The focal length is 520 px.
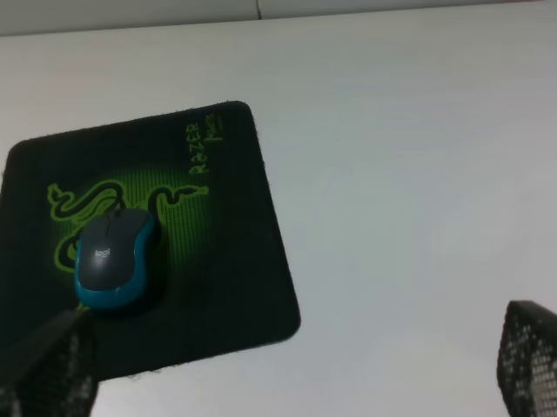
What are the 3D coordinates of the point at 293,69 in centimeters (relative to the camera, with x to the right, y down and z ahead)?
(1.8, -15.4, 57.0)

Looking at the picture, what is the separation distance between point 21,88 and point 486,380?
555mm

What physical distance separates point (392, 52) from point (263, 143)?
187mm

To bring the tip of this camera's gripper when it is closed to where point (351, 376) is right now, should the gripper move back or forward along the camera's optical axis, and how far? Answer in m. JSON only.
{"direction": "forward", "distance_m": 0.240}

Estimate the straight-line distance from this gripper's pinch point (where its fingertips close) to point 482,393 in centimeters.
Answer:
27.3

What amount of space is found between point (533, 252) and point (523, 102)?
0.174m

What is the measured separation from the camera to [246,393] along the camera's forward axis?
36.0 cm

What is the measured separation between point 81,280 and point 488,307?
0.979ft

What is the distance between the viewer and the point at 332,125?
0.511m

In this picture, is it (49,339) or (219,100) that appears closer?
(49,339)

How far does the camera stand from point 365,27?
0.604 meters

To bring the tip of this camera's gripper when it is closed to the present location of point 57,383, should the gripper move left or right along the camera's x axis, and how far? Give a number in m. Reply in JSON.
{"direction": "left", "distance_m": 0.047}

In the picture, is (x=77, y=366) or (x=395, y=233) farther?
(x=395, y=233)

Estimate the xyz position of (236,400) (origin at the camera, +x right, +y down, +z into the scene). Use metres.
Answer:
(-0.027, 0.128, 0.358)

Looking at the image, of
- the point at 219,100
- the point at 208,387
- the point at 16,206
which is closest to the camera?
the point at 208,387

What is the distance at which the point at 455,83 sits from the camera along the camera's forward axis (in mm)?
530

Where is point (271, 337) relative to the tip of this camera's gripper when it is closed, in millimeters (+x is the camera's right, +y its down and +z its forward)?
(-8, 61, 262)

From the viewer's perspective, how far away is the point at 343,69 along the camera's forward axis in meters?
0.563

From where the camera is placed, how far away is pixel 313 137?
504 millimetres

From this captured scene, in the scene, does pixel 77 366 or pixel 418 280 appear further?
pixel 418 280

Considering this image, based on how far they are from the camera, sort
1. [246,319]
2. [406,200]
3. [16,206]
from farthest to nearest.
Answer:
[16,206], [406,200], [246,319]

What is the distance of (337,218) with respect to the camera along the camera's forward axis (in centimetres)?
44.3

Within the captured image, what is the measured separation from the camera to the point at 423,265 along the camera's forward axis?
407 millimetres

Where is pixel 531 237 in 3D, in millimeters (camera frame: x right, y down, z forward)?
(198, 20, 413)

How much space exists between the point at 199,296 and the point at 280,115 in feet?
0.699

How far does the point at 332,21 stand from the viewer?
618mm

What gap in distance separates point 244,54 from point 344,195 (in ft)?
0.776
